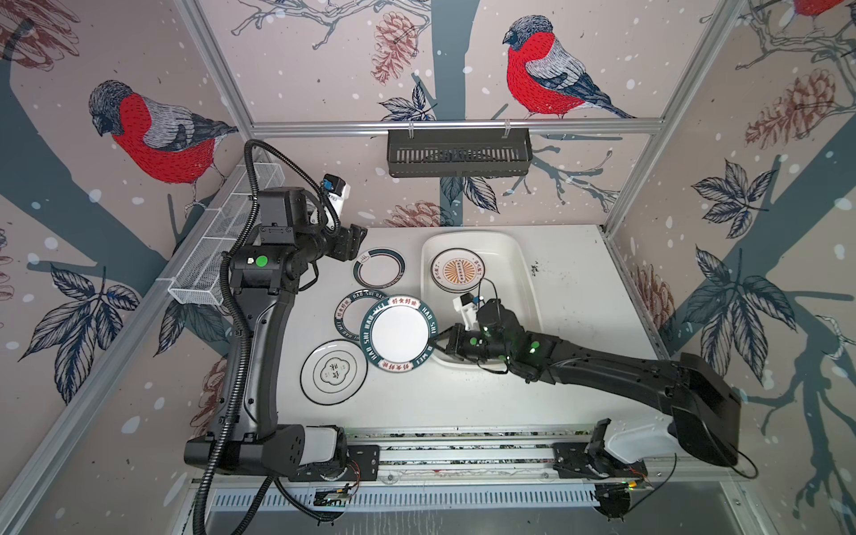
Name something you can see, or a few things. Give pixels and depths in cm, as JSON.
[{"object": "horizontal aluminium frame bar", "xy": [316, 129], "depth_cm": 90.1}, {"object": "black hanging wire basket", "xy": [413, 153], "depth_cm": 95.8}]
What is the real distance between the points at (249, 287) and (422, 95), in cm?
72.4
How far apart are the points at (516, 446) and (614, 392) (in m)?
0.38
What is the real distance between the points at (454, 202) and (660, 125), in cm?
65.9
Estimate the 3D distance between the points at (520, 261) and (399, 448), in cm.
62.5
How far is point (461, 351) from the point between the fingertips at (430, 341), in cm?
10.5
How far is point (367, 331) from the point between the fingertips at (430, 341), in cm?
14.8
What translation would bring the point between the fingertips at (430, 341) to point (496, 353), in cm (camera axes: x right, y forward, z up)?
13.5, -11.1, 0.4
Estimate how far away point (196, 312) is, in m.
0.76
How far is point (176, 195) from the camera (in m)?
0.70
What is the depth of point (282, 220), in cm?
46.8
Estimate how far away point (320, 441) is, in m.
0.59
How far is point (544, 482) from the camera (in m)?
0.73
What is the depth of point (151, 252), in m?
0.66
